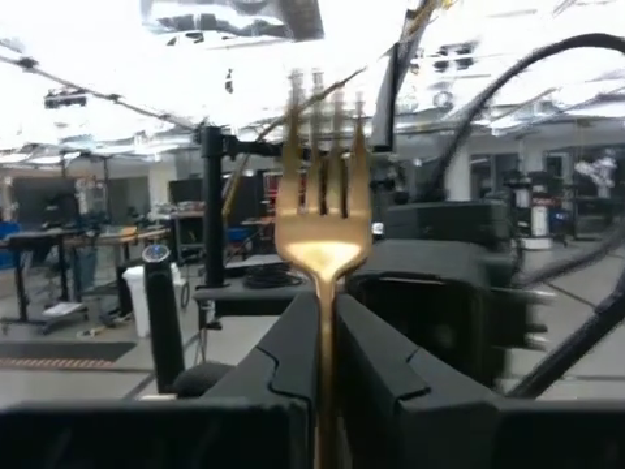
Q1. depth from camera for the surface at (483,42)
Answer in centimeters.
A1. 494 cm.

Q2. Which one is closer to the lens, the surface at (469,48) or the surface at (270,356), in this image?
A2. The surface at (270,356).

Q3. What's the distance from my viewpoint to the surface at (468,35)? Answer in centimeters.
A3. 493 cm.

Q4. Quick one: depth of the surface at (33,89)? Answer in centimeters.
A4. 484 cm.

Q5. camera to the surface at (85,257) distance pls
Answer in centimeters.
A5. 447 cm.

